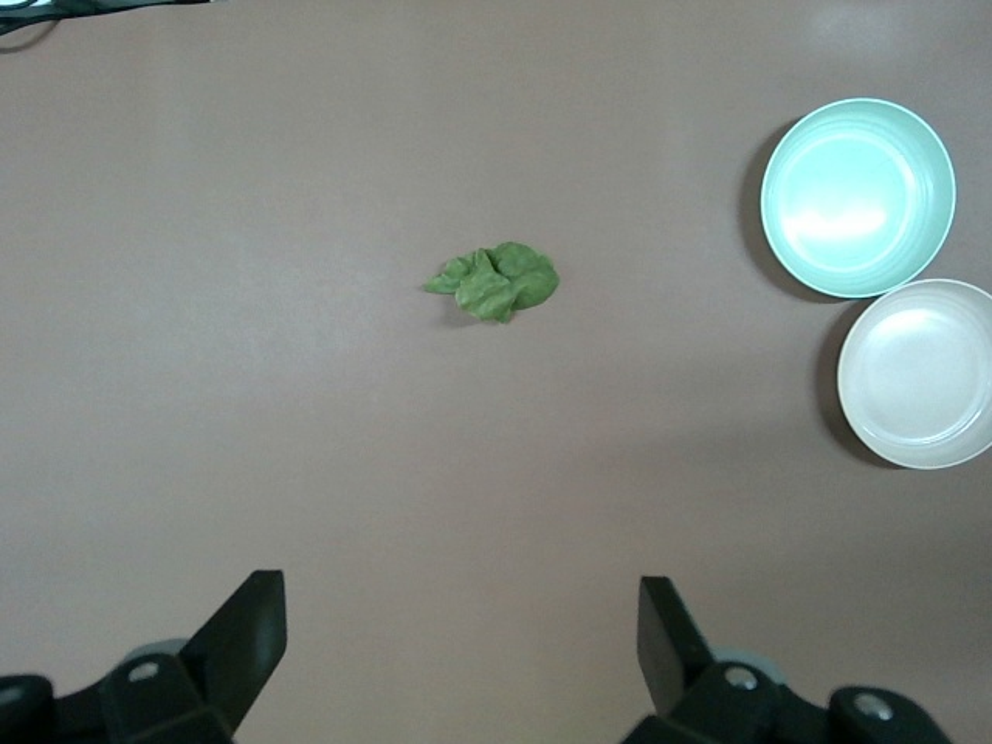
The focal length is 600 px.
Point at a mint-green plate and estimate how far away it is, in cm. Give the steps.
Pixel: (859, 194)
Endpoints: (858, 99), (858, 296)
Size in the image = 296 − 99 = 197 px
Real size ≈ 19.7 cm
Distance = focal length × real size / size in the image = 600 × 19.7 / 197 = 60.0 cm
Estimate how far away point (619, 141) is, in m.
0.621
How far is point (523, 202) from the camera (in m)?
0.626
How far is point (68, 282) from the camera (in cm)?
63.0
